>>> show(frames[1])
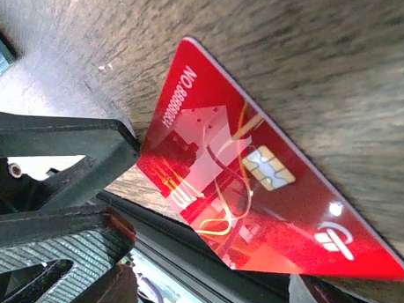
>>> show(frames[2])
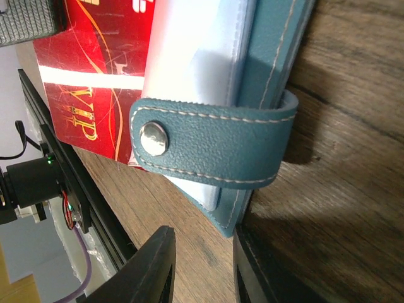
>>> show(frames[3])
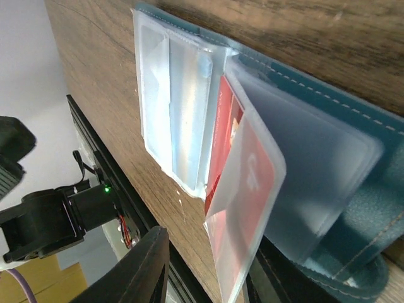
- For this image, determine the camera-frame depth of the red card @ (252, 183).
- In this image, the depth of the red card @ (252, 183) is roughly 0.067 metres.
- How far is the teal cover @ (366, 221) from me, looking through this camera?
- Measured from the camera, the teal cover @ (366, 221) is 0.075 metres away.
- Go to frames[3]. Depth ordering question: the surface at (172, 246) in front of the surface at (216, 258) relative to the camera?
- No
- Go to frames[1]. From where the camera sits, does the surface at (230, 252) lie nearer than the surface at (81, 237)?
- No
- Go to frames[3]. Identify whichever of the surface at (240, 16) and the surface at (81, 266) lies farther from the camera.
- When the surface at (240, 16) and the surface at (81, 266) are compared by camera distance, the farther is the surface at (81, 266).
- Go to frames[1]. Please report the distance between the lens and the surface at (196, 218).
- From the lens, the surface at (196, 218) is about 0.110 metres away.
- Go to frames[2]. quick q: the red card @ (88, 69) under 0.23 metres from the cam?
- Yes
